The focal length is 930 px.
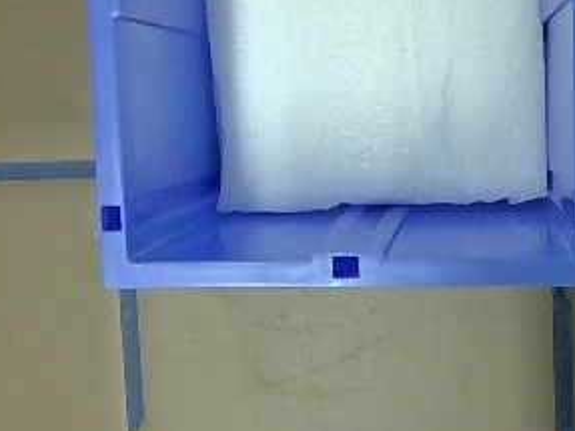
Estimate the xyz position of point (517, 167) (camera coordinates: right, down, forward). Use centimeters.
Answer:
(11.3, -2.4, 44.8)

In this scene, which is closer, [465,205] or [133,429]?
[465,205]

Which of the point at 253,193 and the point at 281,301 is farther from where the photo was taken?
the point at 281,301

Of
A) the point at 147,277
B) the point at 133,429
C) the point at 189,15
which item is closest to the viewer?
the point at 147,277

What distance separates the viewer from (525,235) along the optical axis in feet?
1.294

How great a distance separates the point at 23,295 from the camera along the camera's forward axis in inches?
21.48

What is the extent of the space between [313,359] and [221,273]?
0.538 ft

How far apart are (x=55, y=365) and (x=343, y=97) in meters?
0.233

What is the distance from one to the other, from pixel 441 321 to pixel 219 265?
0.175 m

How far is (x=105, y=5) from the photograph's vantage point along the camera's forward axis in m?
0.370

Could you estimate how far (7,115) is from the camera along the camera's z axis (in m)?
0.533

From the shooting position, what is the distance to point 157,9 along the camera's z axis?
0.410 metres

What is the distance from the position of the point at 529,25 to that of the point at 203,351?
0.826ft

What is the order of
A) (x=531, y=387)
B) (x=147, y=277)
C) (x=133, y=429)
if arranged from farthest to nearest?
1. (x=133, y=429)
2. (x=531, y=387)
3. (x=147, y=277)

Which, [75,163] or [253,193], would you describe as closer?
[253,193]

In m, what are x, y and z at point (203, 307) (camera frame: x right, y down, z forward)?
(-0.046, 0.051, 0.526)

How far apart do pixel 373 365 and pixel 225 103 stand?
0.541 ft

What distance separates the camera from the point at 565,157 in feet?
1.216

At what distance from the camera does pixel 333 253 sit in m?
0.362

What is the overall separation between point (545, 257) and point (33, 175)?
308mm

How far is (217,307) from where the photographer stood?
524 millimetres

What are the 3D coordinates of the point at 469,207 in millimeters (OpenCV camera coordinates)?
(91, -4, 461)

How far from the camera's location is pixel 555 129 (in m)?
0.405
